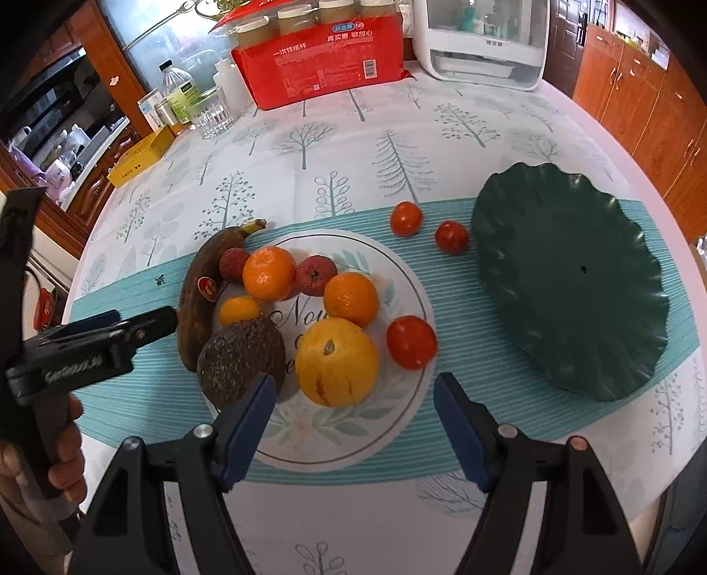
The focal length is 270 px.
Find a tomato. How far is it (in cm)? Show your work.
Position in the image: (412, 342)
Endpoints: (391, 322), (430, 361)
Span in pixels = √((430 - 391)² + (361 - 322)²) = 55 px
Physical span ≈ 3.6 cm
Distance from the camera = focal length · physical span / span in pixels = 270 · 3.6 / 55 = 17.7 cm
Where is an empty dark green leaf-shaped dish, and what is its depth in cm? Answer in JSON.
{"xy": [570, 278], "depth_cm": 17.9}
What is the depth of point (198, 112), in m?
0.347
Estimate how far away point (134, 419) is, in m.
0.196
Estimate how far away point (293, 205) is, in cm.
26.6
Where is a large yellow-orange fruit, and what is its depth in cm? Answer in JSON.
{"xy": [336, 362], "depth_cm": 14.5}
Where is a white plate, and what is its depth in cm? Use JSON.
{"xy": [397, 283], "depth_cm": 21.2}
